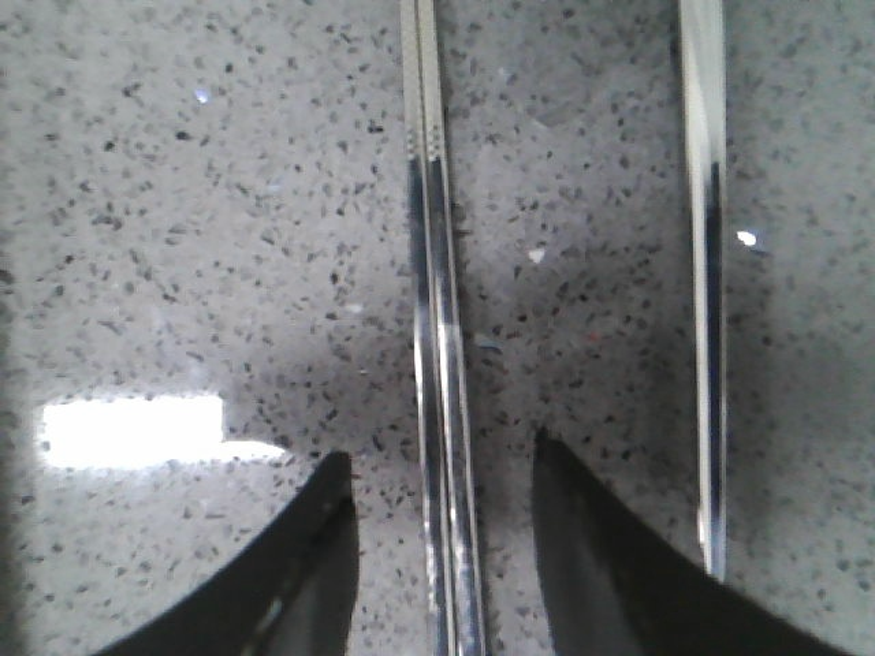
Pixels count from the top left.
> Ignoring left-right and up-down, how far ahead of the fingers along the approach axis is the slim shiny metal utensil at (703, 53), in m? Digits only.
0.055
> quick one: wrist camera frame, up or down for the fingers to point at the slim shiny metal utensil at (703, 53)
up
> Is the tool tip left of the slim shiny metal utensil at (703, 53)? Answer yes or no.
Yes.
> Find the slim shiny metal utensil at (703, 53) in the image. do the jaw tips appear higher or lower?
Lower.
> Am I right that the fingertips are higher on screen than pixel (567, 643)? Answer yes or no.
Yes.
